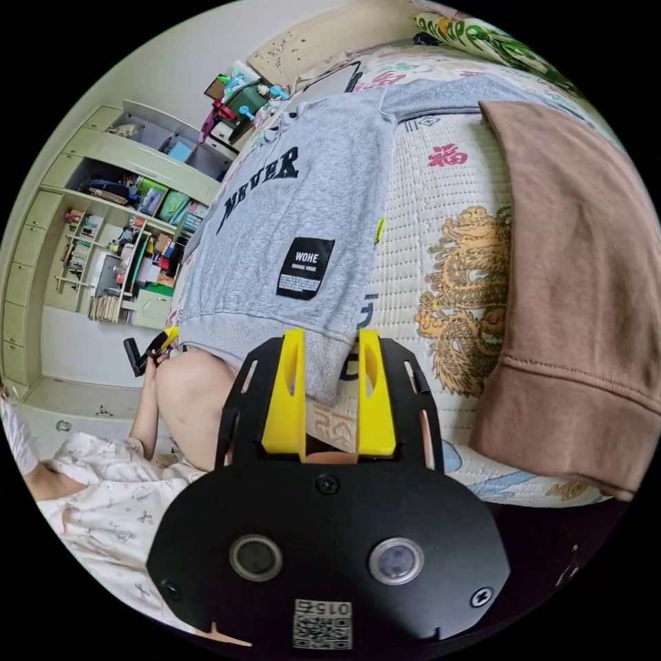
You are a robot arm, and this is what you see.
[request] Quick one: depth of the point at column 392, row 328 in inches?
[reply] 11.3 inches
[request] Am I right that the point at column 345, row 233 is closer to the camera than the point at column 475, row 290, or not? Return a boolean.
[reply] false
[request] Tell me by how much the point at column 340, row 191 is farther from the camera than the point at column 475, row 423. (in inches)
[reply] 6.4 inches
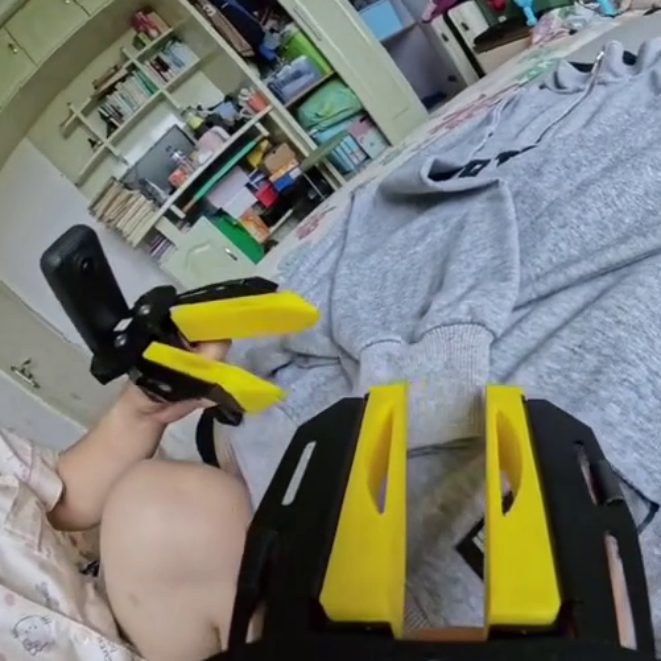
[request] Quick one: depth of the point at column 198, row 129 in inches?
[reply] 147.4 inches
